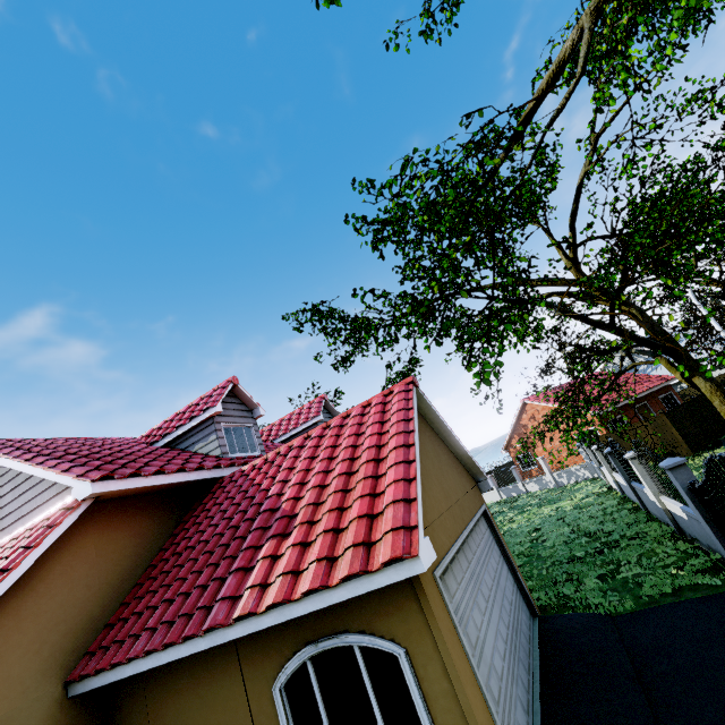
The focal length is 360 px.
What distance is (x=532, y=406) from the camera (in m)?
30.6

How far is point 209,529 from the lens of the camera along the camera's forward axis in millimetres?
7172

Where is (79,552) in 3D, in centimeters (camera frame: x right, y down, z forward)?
(-518, 348, 664)

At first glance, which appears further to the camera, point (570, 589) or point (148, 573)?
point (570, 589)

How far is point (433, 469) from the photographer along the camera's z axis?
6.89 metres

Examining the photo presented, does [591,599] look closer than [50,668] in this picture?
No

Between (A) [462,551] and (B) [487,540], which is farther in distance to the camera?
(B) [487,540]

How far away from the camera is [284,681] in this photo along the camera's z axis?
471 cm

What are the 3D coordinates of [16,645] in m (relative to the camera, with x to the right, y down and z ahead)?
(-5.18, 4.23, 5.42)

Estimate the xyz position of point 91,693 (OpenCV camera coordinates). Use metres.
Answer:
(-4.38, 5.35, 5.85)

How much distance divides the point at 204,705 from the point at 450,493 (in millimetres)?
4972

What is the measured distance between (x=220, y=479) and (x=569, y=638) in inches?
331

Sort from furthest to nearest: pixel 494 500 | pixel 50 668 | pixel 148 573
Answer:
pixel 494 500
pixel 148 573
pixel 50 668

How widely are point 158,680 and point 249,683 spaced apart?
1816mm

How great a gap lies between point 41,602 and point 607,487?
79.7 feet

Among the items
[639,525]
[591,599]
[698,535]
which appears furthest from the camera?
[639,525]

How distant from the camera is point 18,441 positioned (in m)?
10.4

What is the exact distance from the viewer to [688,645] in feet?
20.0

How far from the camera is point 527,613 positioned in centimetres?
800

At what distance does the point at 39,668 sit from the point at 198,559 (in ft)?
8.11

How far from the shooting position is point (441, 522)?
580 centimetres

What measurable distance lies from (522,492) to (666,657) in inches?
1021

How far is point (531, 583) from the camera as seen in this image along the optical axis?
10.9 meters
